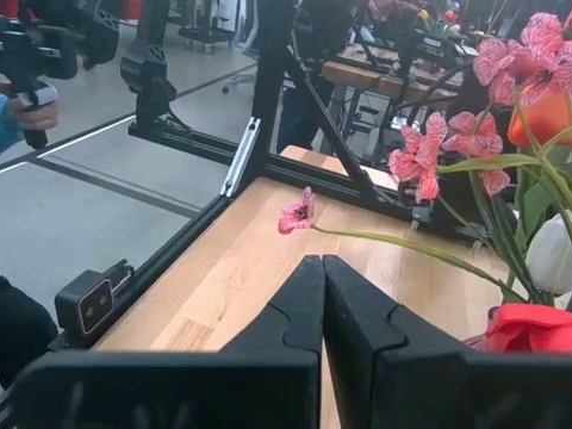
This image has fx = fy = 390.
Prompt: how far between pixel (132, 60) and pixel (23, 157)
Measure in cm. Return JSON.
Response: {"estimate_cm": 185.6}

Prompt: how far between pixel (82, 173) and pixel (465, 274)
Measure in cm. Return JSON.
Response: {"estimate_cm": 205.9}

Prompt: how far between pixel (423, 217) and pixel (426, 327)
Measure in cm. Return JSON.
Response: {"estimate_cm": 62.7}

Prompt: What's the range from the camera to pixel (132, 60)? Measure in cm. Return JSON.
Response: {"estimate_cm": 67.6}

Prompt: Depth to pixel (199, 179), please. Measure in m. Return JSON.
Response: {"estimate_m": 2.245}

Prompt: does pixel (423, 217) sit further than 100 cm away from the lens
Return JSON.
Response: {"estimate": false}

